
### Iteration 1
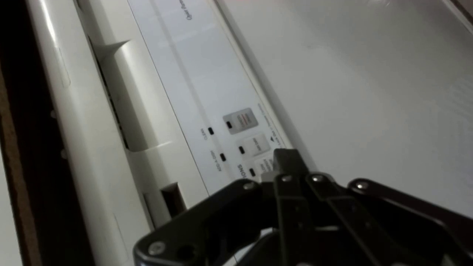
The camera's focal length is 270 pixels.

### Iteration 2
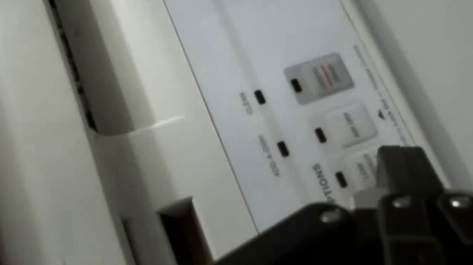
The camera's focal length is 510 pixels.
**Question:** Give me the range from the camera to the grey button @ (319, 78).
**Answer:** 0.20 meters

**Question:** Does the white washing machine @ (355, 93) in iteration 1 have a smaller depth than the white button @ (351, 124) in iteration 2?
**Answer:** No

